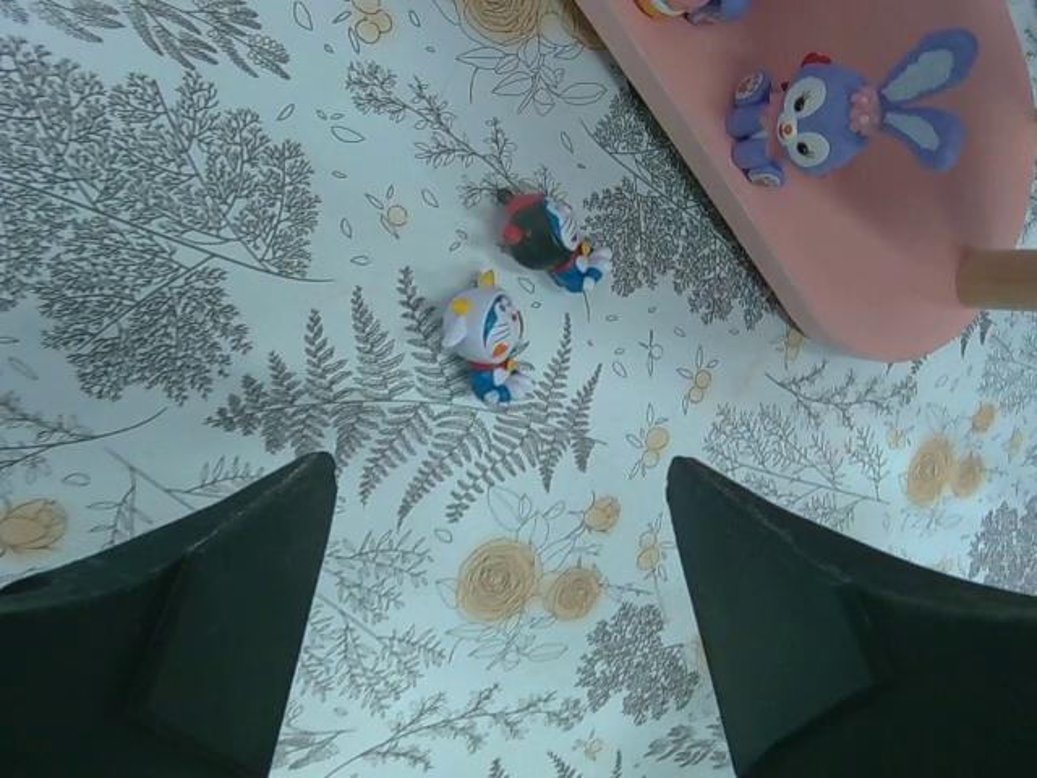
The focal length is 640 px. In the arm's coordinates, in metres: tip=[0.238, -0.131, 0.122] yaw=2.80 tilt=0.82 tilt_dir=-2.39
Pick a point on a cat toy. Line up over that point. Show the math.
Cat toy: at (483, 328)
Going straight down, the gripper lands at: (380, 399)
Gap right in the picture ~ 0.030 m
Gap up in the picture ~ 0.027 m
Picture right, in the arm's axes = (cos(yaw), sin(yaw)) = (cos(2.80), sin(2.80)) = (-0.942, 0.335)
Picture up, in the arm's axes = (-sin(yaw), cos(yaw)) = (-0.335, -0.942)
Move = gap right * picture right + gap up * picture up = 0.030 * (-0.942, 0.335) + 0.027 * (-0.335, -0.942) = (-0.037, -0.015) m
New position = tip + move = (0.238, -0.131) + (-0.037, -0.015) = (0.201, -0.146) m
Distance to move = sqrt((-0.037)**2 + (-0.015)**2) = 0.040 m
Already lined up (within 0.02 m)? 0.040 >= 0.02, so no
